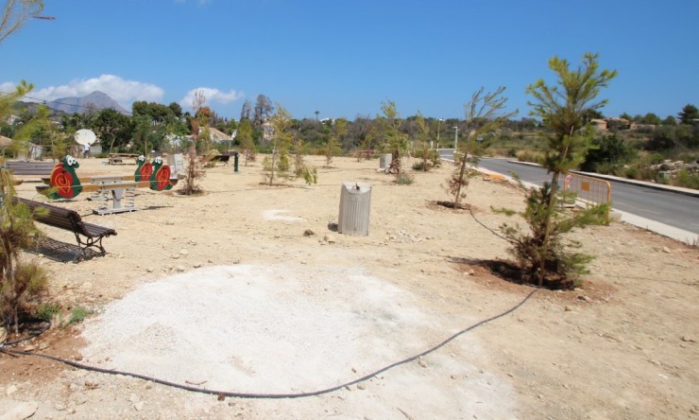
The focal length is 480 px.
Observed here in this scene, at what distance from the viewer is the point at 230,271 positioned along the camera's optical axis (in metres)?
6.18

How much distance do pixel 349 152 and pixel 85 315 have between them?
4348 cm

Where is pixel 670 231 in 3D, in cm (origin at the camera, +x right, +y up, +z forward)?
(755, -50, 1138)

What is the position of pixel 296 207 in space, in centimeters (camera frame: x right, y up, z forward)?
(-136, 6, 1233)

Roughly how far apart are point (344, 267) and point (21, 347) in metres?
3.89

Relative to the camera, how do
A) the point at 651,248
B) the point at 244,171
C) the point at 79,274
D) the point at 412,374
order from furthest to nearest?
the point at 244,171
the point at 651,248
the point at 79,274
the point at 412,374

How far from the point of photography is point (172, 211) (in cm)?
1112

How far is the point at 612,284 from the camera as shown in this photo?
22.8 feet

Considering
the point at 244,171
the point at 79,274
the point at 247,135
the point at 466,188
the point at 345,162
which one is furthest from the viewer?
the point at 345,162

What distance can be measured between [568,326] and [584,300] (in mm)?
1106

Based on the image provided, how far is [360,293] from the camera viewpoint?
5723 millimetres

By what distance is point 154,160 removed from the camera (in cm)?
1176

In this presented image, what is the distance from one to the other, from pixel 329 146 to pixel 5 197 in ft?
79.1

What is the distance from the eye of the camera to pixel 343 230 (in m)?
9.26

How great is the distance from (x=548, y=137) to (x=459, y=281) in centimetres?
231

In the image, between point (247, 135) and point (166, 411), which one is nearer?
point (166, 411)

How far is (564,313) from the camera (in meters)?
5.68

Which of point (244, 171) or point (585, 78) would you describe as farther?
point (244, 171)

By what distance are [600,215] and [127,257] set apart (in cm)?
633

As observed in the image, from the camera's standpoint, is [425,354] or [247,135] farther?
[247,135]

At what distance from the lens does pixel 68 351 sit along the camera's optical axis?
391cm

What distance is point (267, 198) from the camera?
14.0 metres

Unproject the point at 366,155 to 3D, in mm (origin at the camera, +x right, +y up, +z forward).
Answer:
(1395, 4334, 38594)
